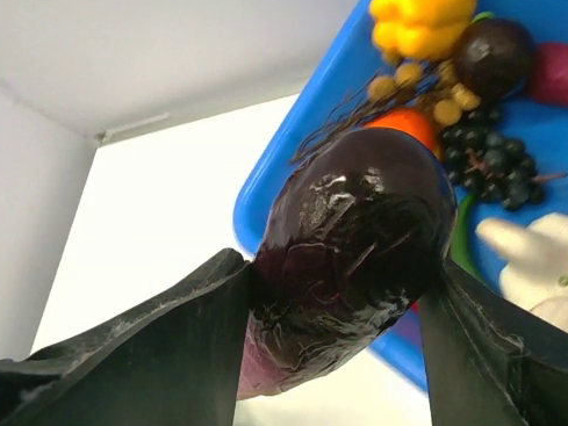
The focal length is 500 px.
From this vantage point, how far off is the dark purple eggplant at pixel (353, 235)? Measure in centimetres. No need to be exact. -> ~11 centimetres
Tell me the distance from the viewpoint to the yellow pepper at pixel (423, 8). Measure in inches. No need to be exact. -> ~14 inches
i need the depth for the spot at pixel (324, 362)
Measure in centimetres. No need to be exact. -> ~14 centimetres
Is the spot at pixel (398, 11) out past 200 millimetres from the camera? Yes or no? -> yes
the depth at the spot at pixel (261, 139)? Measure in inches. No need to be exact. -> ~25 inches
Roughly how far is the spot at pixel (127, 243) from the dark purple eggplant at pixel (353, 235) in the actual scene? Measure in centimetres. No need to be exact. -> ~67 centimetres
